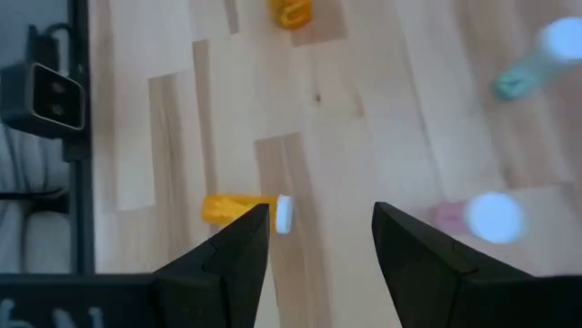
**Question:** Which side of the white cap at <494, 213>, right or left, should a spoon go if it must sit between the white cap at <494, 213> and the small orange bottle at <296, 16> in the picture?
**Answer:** Left

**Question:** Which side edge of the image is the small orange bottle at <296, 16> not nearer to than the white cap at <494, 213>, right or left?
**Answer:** Right

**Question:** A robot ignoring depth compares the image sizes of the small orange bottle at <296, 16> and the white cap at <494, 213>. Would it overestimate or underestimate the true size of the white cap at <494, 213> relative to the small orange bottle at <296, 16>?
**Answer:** Overestimate

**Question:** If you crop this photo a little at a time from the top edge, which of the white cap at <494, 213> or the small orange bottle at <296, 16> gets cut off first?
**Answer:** The small orange bottle

